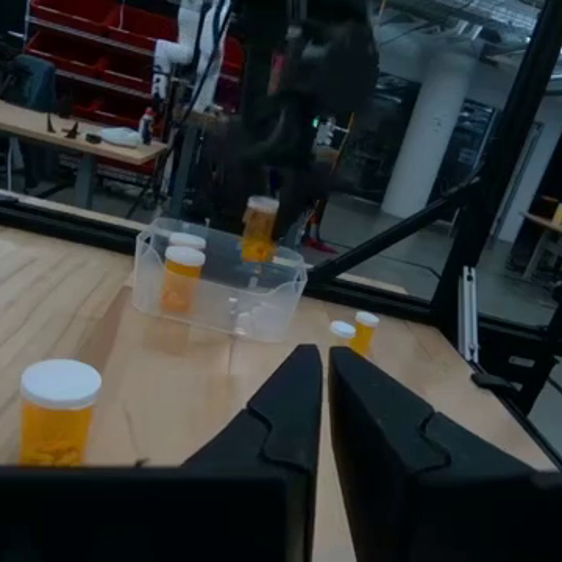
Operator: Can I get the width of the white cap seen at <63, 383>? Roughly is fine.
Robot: Roughly 4 centimeters.
